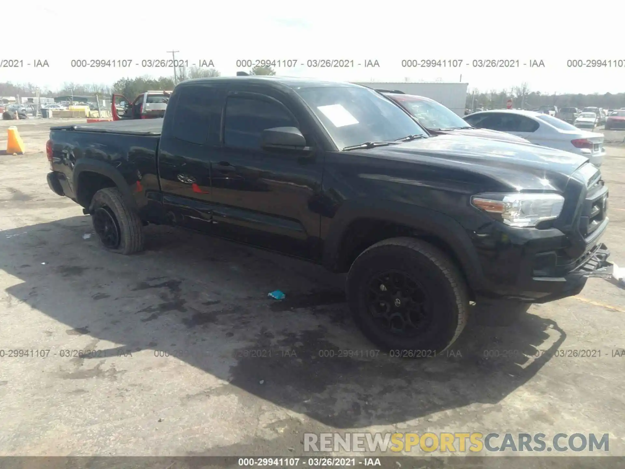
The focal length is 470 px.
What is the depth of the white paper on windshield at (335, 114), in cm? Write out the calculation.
Edges: (317, 107), (358, 122)
Actual span ≈ 35.4 cm
Apparent span = √((358 - 317)² + (122 - 107)²) = 44 px
Distance from the camera = focal length · actual span / apparent span = 470 · 35.4 / 44 = 378.1 cm
